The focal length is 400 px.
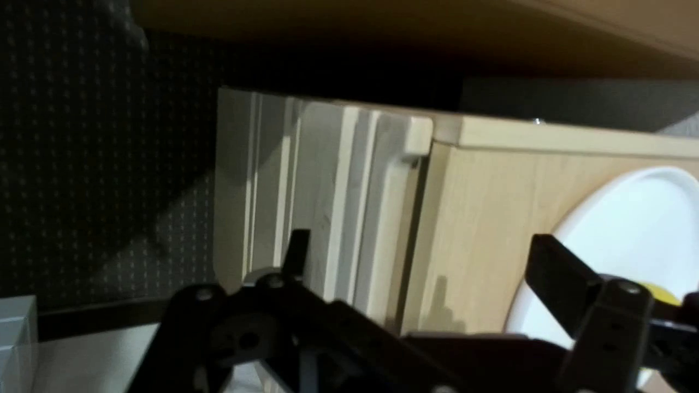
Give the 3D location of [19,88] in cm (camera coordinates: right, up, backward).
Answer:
(-56.6, 18.9, -68.8)

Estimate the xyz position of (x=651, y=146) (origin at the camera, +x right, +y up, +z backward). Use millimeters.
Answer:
(253, 44, -337)

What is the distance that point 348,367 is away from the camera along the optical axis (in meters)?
0.082

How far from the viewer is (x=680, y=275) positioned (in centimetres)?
42.6

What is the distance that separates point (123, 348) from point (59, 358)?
0.333ft

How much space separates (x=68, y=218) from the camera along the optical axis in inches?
30.45

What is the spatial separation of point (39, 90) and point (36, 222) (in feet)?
0.797

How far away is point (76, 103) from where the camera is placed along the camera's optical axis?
2.394 ft

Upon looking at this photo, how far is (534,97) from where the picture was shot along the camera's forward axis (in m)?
0.808

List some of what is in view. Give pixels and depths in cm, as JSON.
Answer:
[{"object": "top drawer", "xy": [389, 191], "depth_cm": 27.4}]

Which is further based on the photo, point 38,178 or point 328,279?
point 38,178

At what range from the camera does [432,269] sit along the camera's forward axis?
0.878 feet

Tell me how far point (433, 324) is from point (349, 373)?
22.2 cm

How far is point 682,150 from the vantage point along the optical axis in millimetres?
359

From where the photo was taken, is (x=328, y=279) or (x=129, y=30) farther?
(x=129, y=30)

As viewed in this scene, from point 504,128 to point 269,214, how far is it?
332 mm

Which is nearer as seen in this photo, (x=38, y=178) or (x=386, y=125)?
(x=386, y=125)

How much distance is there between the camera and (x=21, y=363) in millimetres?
572
